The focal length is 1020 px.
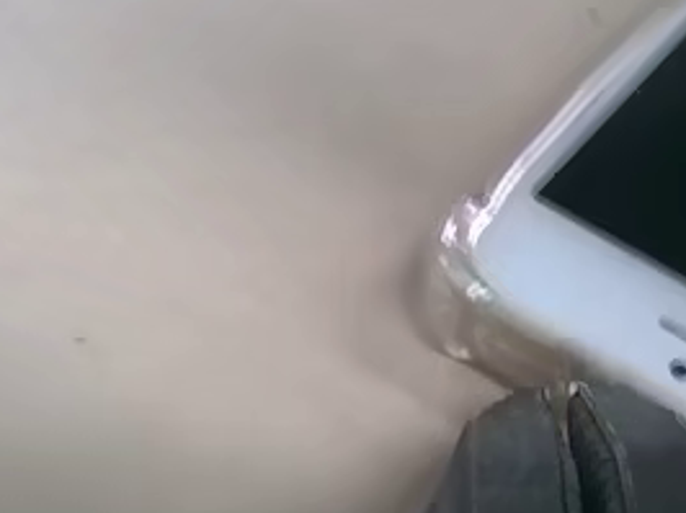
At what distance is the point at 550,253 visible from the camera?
10.9cm

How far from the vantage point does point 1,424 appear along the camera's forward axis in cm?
10.0

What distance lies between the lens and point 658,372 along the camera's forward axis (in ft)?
0.33

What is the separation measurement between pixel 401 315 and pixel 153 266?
0.03 m

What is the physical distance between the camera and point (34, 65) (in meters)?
0.13

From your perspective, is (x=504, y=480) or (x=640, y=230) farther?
(x=640, y=230)

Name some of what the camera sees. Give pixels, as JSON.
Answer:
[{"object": "thin clear plastic case", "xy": [468, 253]}]

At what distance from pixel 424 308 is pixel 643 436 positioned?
0.04m

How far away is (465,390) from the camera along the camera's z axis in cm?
10.8

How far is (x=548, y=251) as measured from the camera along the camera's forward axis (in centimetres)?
10.9

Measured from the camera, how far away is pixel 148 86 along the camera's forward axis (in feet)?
0.43

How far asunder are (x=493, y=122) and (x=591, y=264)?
1.20 inches

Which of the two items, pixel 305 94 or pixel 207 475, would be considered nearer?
pixel 207 475

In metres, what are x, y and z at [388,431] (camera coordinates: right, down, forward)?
(0.005, 0.018, 0.103)

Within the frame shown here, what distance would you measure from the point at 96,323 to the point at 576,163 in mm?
56

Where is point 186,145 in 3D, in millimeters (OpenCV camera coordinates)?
(-18, -13, 126)

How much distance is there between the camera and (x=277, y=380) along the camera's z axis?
10.6 centimetres

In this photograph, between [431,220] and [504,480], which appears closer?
[504,480]
